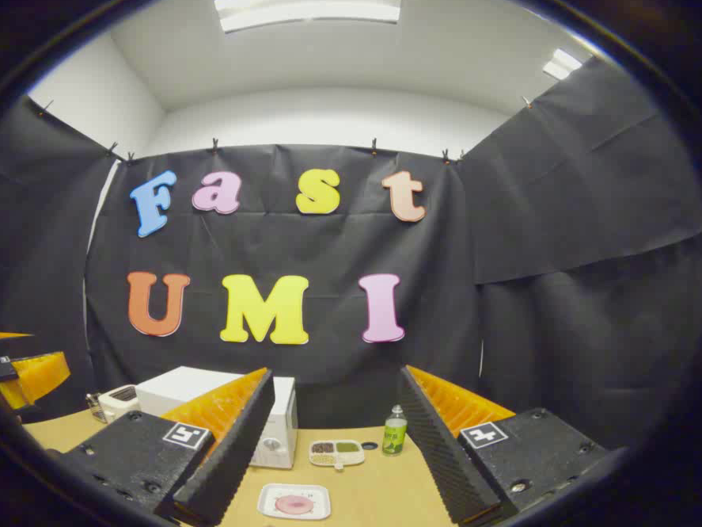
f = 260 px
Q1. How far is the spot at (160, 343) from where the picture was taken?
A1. 78.9 centimeters

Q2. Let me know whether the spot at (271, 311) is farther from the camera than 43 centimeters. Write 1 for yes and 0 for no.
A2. 1

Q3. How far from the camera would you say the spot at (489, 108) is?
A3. 198.6 centimeters

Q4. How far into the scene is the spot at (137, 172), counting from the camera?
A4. 92.1 centimeters

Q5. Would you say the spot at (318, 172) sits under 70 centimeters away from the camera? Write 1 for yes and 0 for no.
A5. 0

